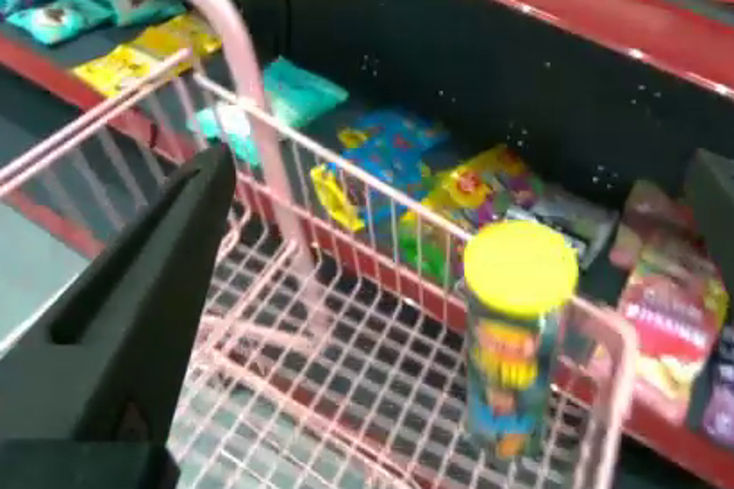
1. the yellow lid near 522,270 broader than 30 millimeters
Yes.
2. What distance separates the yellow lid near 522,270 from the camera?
Seen from the camera, the yellow lid near 522,270 lies at a depth of 35.5 centimeters.
